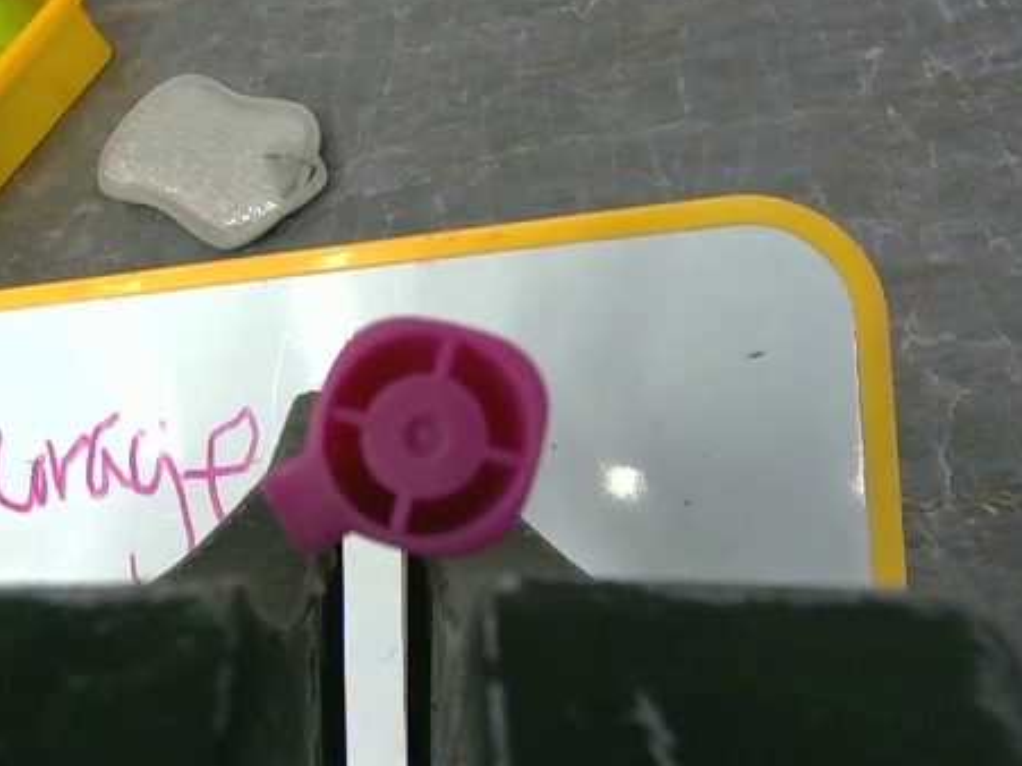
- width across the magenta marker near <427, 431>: 2.0 cm
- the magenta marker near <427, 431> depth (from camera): 7.3 cm
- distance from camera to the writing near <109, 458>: 23.7 cm
